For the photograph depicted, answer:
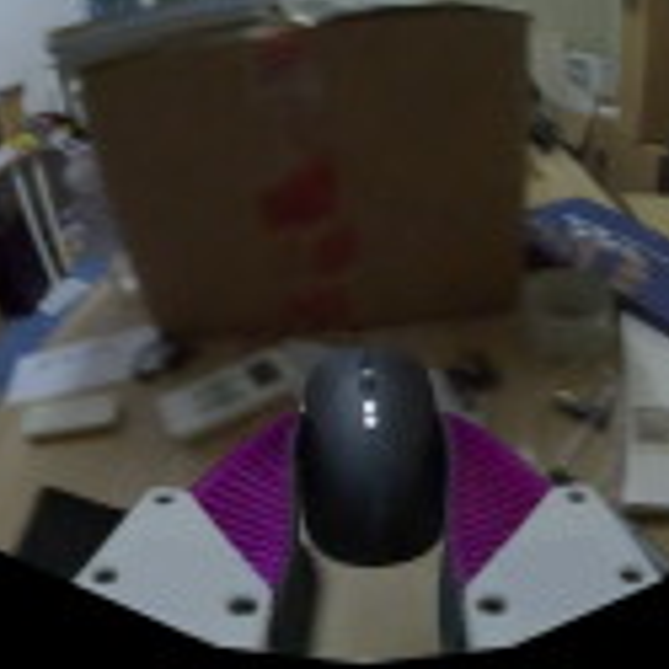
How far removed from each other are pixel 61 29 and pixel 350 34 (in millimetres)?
316

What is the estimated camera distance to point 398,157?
14.68 inches

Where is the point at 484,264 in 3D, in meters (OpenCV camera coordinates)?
(0.147, -0.065, 0.442)

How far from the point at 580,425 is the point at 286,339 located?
0.991 ft

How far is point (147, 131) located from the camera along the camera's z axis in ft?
1.189

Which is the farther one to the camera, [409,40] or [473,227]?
[473,227]

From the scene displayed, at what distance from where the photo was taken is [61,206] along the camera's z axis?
2.522 metres

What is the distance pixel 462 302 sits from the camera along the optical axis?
47.1 centimetres

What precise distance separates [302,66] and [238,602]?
362 mm

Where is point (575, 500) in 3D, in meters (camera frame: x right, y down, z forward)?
(0.056, 0.043, 0.098)

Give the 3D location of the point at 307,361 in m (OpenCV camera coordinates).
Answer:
(-0.026, 0.027, 0.464)

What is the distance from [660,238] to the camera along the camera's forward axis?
1.681 ft

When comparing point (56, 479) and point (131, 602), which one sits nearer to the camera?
point (131, 602)

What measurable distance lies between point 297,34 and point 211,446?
349 mm

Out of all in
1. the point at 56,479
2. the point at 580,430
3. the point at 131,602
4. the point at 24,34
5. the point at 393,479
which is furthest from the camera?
the point at 24,34

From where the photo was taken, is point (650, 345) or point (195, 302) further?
point (195, 302)

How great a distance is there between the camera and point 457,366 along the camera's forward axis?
410 mm

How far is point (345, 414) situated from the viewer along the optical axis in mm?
135

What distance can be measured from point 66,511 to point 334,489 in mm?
324

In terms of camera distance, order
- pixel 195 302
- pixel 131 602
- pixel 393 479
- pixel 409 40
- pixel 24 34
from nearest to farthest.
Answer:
pixel 131 602
pixel 393 479
pixel 409 40
pixel 195 302
pixel 24 34

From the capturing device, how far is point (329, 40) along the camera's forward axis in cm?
31.3

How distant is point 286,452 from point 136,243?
378 millimetres

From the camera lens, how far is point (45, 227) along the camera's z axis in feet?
6.837
